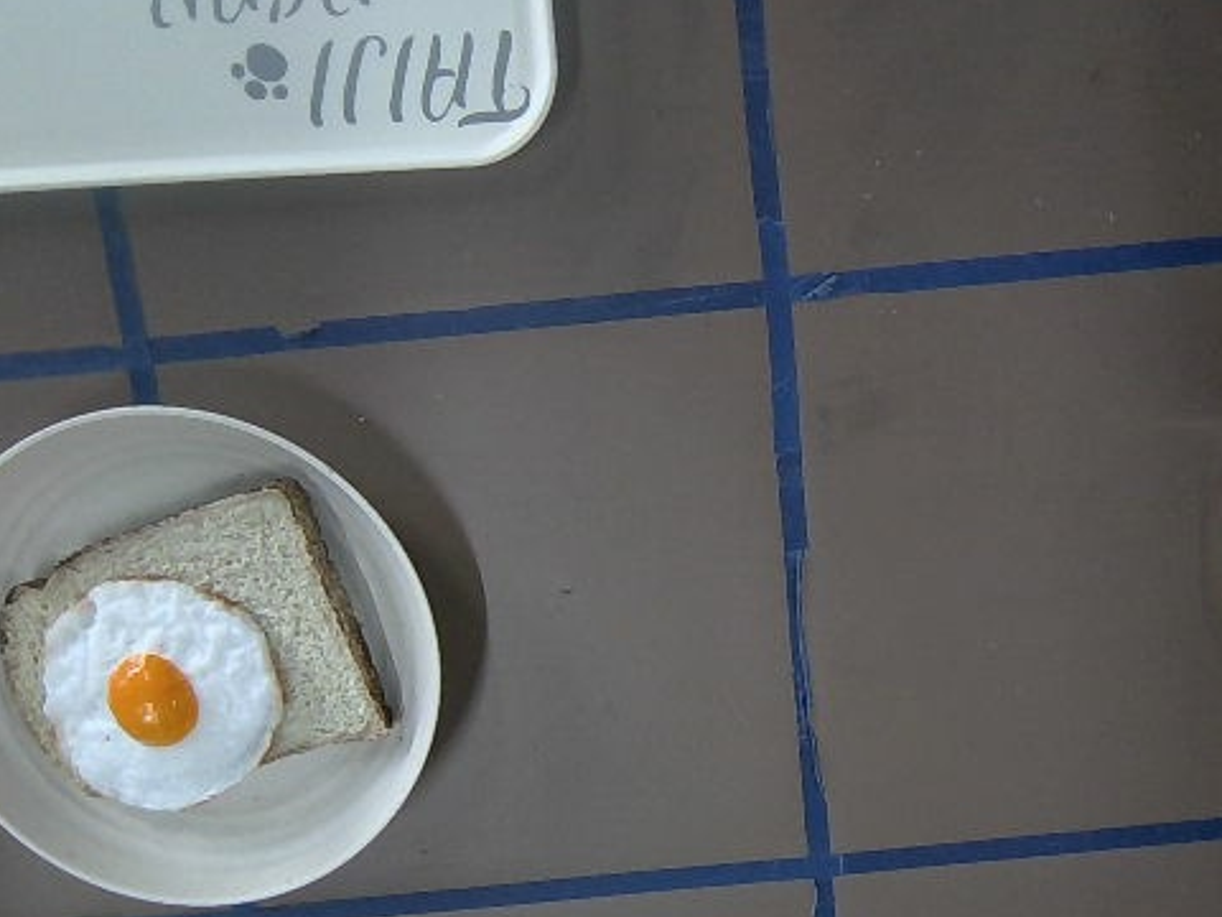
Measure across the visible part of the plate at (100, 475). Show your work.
Real span ≈ 19.8 cm
Edges: (189, 411), (189, 902)
Span in pixels = 902 - 411 = 491 px
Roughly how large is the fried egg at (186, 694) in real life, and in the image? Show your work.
Real span ≈ 9.1 cm
Edges: (47, 694), (281, 694)
Span in pixels = 281 - 47 = 234 px
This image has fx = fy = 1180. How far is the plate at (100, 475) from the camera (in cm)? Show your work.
Depth = focal length · real span / span in pixels = 1180 · 19.8 / 491 = 47.6 cm
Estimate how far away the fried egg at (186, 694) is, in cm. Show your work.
Depth = focal length · real span / span in pixels = 1180 · 9.1 / 234 = 45.9 cm
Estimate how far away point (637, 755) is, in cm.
49.0
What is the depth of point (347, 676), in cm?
46.0
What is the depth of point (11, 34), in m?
0.42
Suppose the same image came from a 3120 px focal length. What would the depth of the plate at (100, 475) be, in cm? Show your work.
Depth = focal length · real span / span in pixels = 3120 · 19.8 / 491 = 125.8 cm
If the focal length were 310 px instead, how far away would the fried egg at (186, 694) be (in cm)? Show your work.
Depth = focal length · real span / span in pixels = 310 · 9.1 / 234 = 12.1 cm
